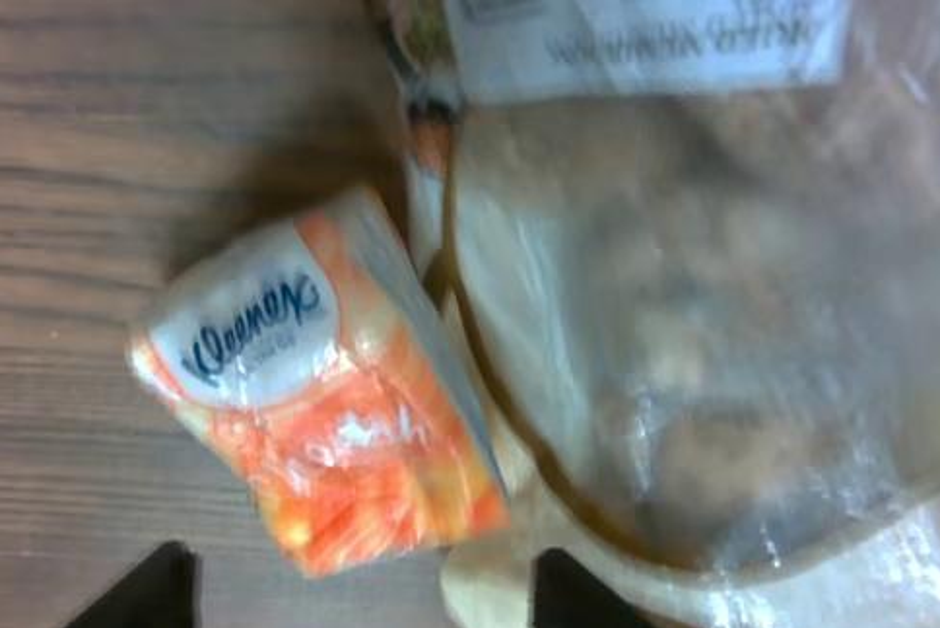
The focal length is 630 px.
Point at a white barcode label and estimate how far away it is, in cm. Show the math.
Pixel: (538, 47)
Endpoints: (457, 51), (841, 51)
Apparent span = 841 - 457 = 384 px
True span ≈ 4.6 cm
Depth = focal length · true span / apparent span = 630 · 4.6 / 384 = 7.5 cm
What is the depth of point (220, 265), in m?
0.118
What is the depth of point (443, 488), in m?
0.126
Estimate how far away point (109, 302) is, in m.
0.139
